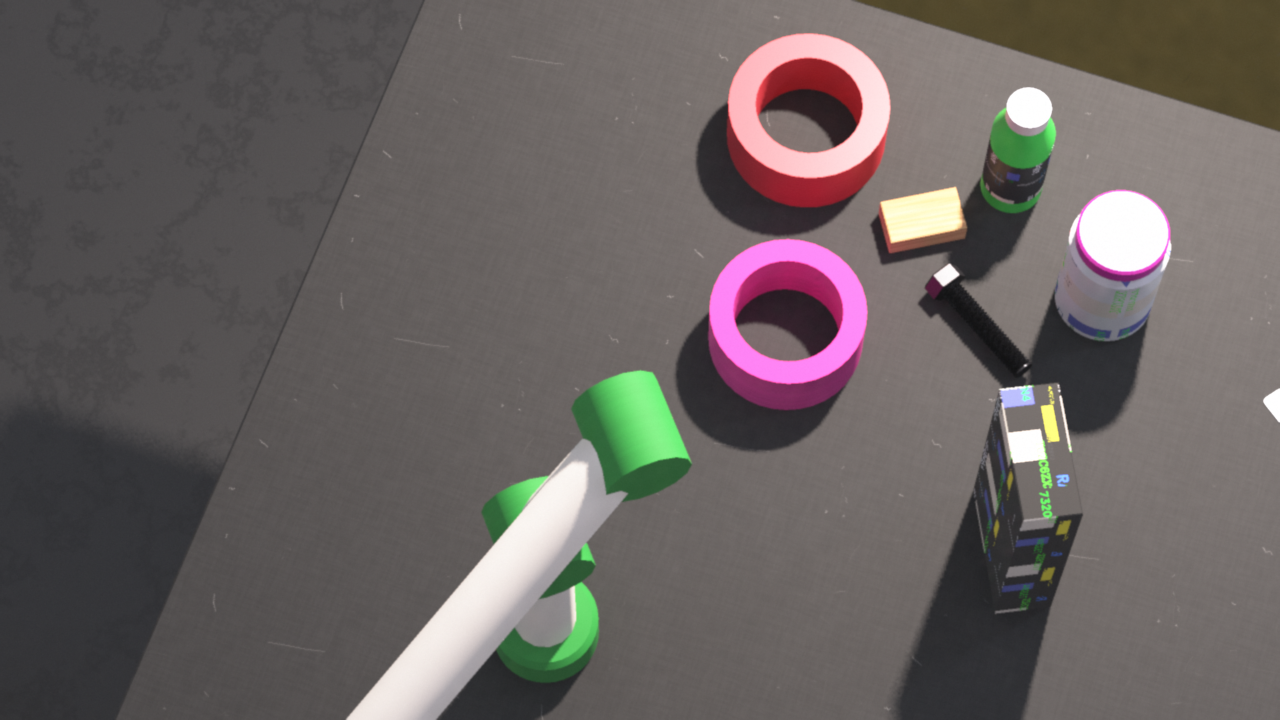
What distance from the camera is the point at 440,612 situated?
200.2cm

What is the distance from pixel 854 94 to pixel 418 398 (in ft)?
1.247

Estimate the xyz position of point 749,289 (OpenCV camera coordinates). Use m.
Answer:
(0.076, -0.049, 2.345)

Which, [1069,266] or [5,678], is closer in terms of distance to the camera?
[1069,266]

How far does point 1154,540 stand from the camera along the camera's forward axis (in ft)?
7.530

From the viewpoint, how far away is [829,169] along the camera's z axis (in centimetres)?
235.2

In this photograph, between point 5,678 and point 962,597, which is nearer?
point 962,597

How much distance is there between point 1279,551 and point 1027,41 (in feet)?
3.162

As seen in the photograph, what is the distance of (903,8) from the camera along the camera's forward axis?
3.176m

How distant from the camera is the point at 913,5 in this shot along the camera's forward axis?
10.382 ft

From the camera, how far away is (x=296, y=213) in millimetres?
3206

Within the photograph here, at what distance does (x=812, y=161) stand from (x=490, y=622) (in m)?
0.514

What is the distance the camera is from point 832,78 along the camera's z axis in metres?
2.405

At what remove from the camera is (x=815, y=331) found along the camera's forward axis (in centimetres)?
235.6

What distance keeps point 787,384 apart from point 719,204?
0.559 feet

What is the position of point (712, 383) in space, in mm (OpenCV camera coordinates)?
(51, 16, 2340)

